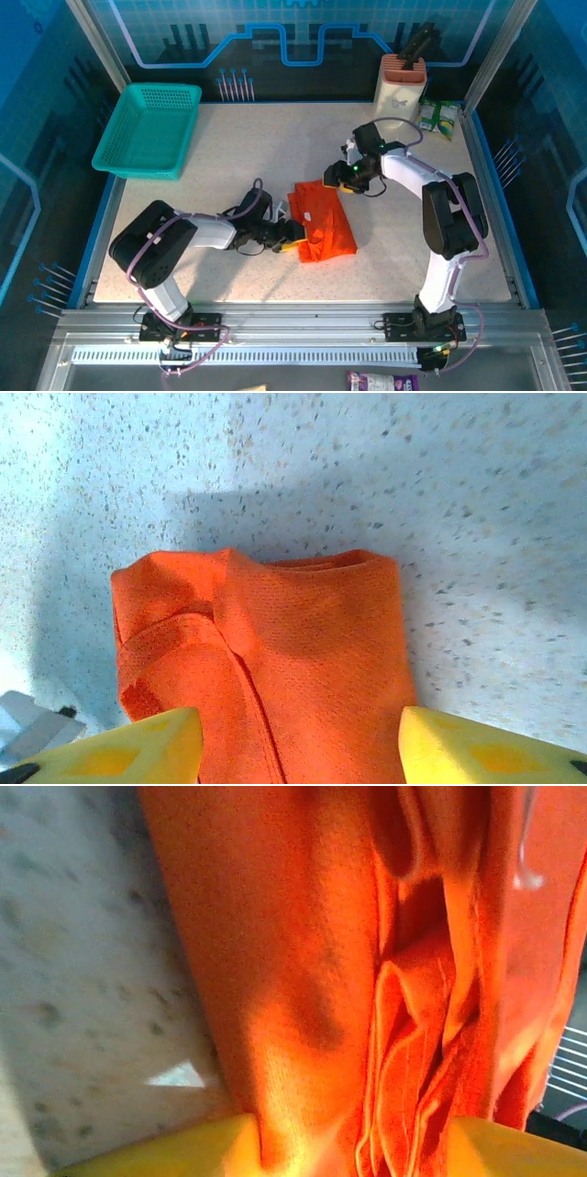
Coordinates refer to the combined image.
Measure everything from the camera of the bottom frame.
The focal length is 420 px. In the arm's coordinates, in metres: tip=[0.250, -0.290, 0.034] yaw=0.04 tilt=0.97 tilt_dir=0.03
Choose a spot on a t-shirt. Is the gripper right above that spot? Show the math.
T-shirt: pixel (324, 941)
Spot straight below the gripper: (322, 1122)
Error right in the picture ≈ 0.005 m
Error up in the picture ≈ 0.043 m
Picture right, in the arm's axes = (cos(yaw), sin(yaw)) = (cos(0.04), sin(0.04)) = (0.999, 0.040)
Picture up, in the arm's axes = (-sin(yaw), cos(yaw)) = (-0.040, 0.999)
Move = error right * picture right + error up * picture up = 0.005 * (0.999, 0.040) + 0.043 * (-0.040, 0.999) = (0.003, 0.043) m
New position = tip + move = (0.250, -0.290) + (0.003, 0.043) = (0.253, -0.247) m
Length of the move = sqrt(0.003^2 + 0.043^2) = 0.043 m
Lined up (within 0.02 m)? 0.043 >= 0.02, so no
